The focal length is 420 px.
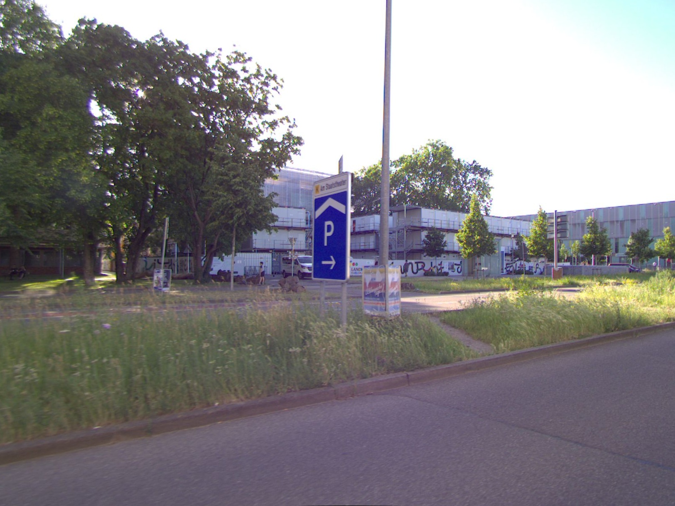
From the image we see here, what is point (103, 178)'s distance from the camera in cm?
2067

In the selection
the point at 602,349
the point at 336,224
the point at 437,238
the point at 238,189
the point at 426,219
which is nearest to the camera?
the point at 336,224

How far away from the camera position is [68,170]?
907 inches

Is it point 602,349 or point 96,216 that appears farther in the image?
point 96,216

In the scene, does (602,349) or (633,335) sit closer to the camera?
(602,349)

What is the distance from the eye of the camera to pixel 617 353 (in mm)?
6251

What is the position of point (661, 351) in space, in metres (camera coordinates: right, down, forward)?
(5.11, 1.49, 6.36)

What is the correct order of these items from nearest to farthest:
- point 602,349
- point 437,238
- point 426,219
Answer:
point 602,349 < point 437,238 < point 426,219

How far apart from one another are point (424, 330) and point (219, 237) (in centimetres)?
2224

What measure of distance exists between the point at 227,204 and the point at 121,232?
10897 mm

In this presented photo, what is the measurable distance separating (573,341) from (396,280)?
3127 mm

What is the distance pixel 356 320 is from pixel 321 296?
12.0 meters

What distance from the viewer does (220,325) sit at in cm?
618

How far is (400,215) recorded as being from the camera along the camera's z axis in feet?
190

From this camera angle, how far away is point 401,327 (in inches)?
259

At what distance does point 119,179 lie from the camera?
24.8 meters

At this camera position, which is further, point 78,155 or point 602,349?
point 78,155

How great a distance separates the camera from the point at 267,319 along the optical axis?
18.8 feet

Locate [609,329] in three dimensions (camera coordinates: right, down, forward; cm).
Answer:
(504, 136, 748)

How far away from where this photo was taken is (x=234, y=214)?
20226mm

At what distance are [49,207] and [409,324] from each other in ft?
67.8

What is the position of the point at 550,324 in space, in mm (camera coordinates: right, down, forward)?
(3716, 1190, 7106)

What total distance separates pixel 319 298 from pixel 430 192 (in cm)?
5811
